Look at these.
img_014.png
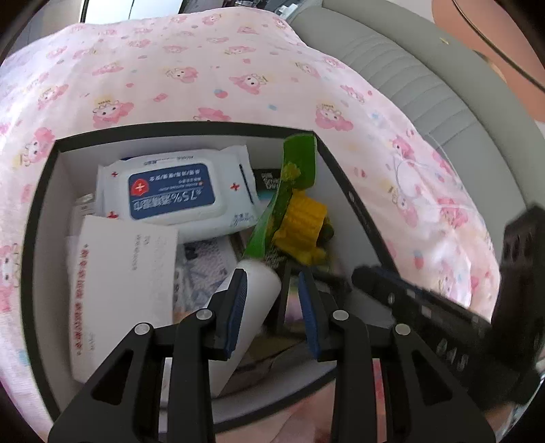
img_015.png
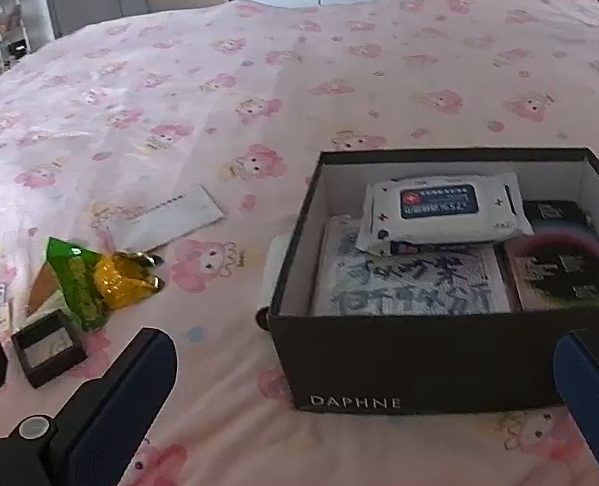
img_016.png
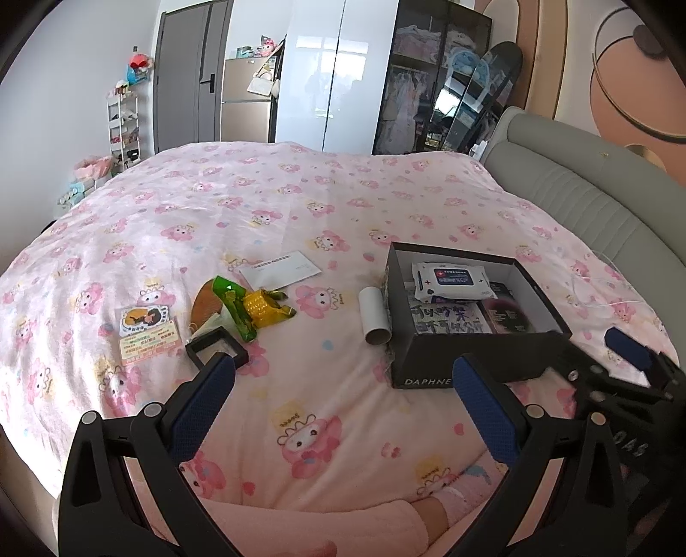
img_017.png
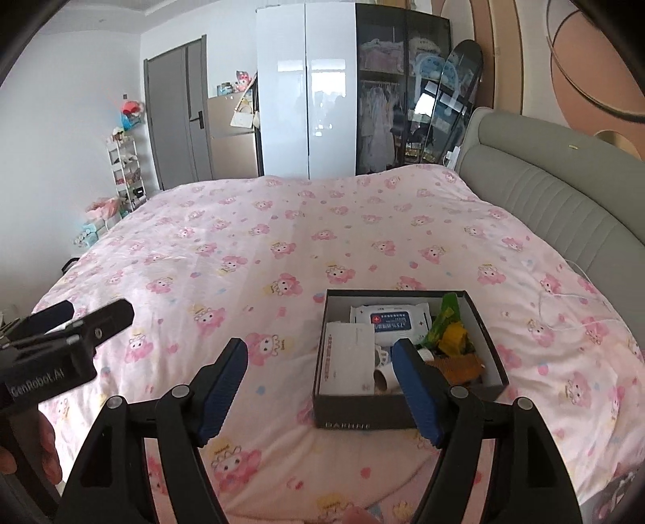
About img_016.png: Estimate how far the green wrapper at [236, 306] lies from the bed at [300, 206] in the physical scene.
About 16.8 inches.
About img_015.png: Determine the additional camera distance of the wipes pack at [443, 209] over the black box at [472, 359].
The wipes pack at [443, 209] sits 5.0 inches further back.
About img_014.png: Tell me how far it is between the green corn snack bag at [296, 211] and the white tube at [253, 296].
Somewhere around 3.5 inches.
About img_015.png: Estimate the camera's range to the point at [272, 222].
That's 20.8 inches.
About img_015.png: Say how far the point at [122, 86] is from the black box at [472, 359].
It's about 36.0 inches.
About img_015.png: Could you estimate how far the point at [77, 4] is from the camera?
It's 95.9 inches away.
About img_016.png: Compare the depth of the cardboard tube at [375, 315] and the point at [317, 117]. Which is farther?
My answer is the point at [317, 117].
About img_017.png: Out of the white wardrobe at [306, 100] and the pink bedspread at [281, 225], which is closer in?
The pink bedspread, by the look of it.
